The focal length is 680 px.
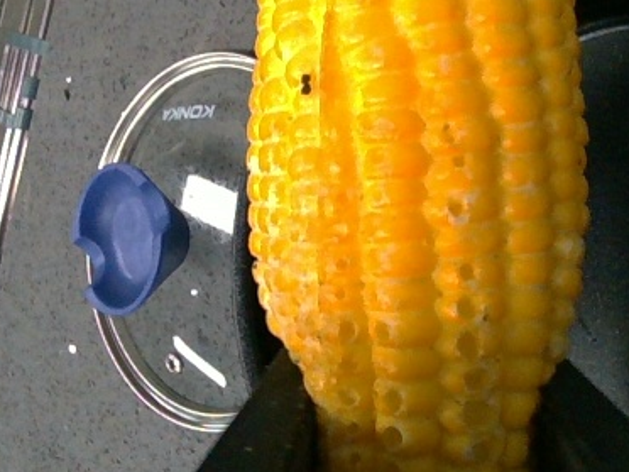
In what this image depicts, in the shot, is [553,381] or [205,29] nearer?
[553,381]

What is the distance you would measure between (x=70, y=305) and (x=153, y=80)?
0.452 ft

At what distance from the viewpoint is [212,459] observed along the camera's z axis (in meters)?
0.072

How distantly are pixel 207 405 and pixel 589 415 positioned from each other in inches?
9.69

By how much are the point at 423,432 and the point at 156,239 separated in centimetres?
18.4

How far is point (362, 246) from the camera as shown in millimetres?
76

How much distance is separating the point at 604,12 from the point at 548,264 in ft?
0.466

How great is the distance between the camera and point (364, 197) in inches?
2.98

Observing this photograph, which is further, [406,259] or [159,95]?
[159,95]

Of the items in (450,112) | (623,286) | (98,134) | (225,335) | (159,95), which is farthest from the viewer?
(98,134)

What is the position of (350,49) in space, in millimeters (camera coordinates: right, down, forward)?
(4, -22, 77)

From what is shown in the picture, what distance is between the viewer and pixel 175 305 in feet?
1.042

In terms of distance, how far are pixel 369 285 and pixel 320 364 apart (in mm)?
11

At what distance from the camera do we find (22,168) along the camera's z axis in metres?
0.411

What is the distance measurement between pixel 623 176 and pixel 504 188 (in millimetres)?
137

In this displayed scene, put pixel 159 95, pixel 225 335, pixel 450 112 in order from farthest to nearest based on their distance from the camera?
pixel 159 95, pixel 225 335, pixel 450 112

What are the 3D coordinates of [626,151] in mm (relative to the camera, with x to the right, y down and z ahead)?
(91, -25, 192)

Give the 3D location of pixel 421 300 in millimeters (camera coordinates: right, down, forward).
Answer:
(12, 7, 74)

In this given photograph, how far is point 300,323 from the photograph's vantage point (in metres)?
0.080

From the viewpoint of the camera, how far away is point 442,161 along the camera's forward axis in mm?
74

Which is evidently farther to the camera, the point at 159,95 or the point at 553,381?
the point at 159,95

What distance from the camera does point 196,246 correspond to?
0.307m

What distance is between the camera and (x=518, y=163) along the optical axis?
0.075 meters
